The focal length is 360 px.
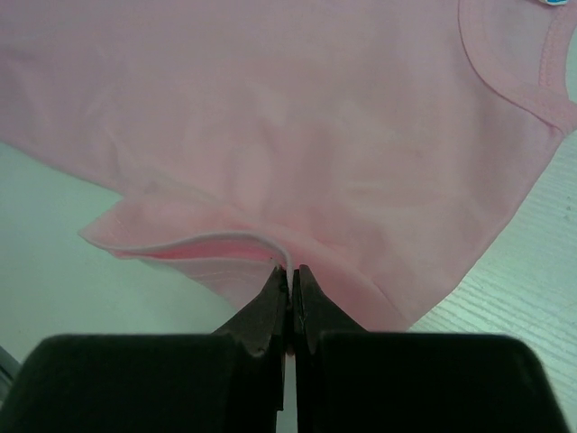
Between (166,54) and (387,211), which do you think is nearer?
(387,211)

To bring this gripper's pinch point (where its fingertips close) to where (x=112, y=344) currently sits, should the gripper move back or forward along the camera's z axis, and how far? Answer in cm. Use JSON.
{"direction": "back", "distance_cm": 11.5}

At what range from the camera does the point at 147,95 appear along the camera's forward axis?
0.260m

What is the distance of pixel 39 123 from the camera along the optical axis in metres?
0.282

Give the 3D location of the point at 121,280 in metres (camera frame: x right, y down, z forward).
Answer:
(-0.113, 0.040, 0.232)

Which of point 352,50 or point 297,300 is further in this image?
point 352,50

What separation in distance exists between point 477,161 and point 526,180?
0.084 ft

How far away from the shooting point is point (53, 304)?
240mm

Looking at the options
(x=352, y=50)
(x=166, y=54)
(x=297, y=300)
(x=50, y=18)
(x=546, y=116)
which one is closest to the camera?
(x=297, y=300)

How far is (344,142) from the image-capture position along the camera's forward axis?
213mm

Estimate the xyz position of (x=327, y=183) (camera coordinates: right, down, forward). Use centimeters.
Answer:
(2.1, -2.1, 21.0)

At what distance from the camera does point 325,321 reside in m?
0.088

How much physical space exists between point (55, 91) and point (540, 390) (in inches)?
13.88

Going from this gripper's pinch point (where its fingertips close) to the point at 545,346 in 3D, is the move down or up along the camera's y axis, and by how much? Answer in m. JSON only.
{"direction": "down", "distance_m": 0.037}

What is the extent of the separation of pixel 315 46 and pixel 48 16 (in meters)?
0.248

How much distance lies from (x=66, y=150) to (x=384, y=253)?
9.70 inches

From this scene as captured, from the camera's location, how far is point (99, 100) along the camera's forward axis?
0.270 metres

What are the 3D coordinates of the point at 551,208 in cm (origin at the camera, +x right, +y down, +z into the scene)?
(13.1, -0.5, 17.8)

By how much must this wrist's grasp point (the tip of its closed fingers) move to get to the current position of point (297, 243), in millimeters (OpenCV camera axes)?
(5, -9, 54)

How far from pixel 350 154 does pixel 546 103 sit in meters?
0.109

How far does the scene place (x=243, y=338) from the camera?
0.076m

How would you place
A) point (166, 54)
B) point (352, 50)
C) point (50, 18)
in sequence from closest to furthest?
1. point (352, 50)
2. point (166, 54)
3. point (50, 18)

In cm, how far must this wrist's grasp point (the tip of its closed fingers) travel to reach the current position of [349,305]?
5.6

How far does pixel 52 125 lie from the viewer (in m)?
0.277

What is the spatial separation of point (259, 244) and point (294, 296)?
0.309ft

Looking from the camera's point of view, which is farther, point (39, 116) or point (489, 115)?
point (39, 116)

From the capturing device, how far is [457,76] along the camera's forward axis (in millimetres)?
206
